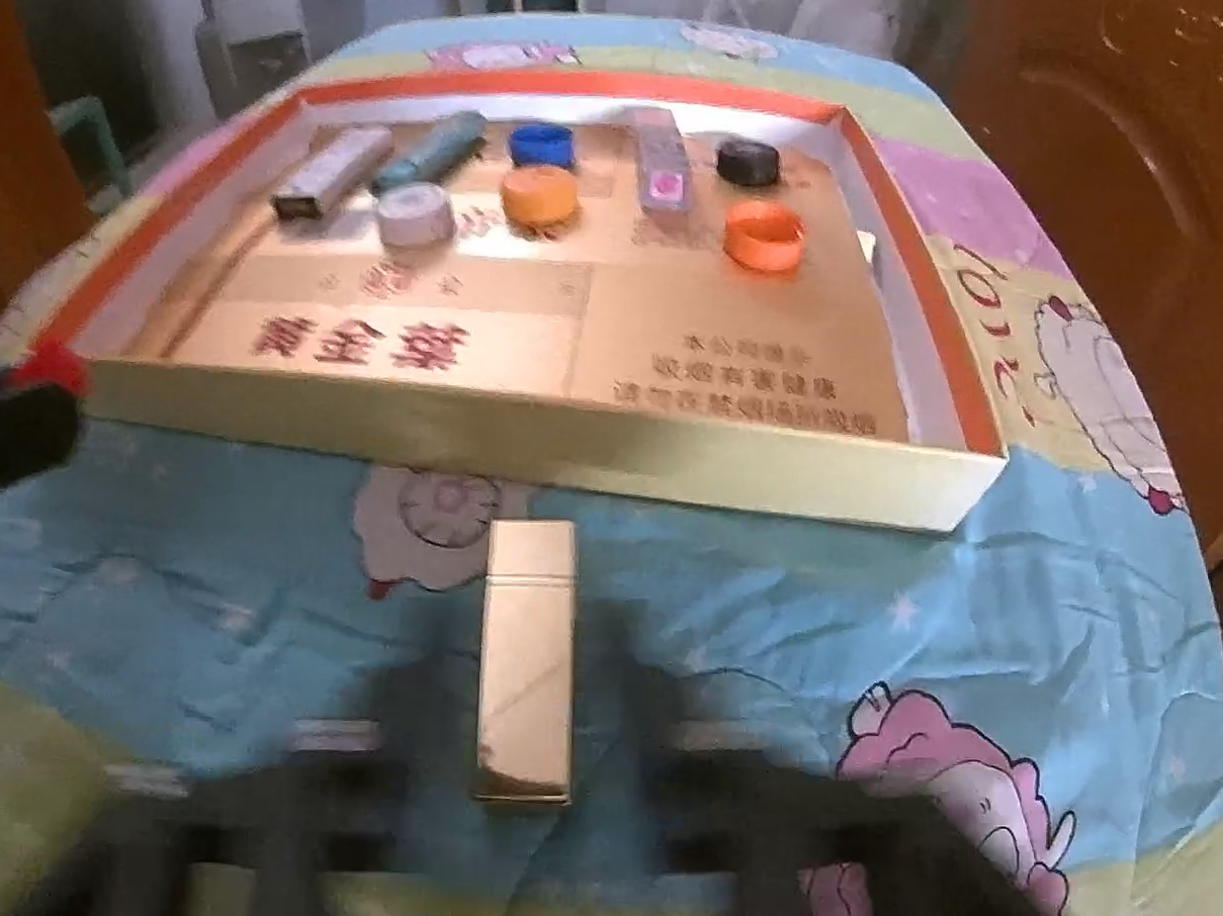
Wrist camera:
How far is the gold rectangular box at (524, 699) from where the picture was taken? I need it in centimeters. Roughly is fine. Leave out the unit. Answer: 10
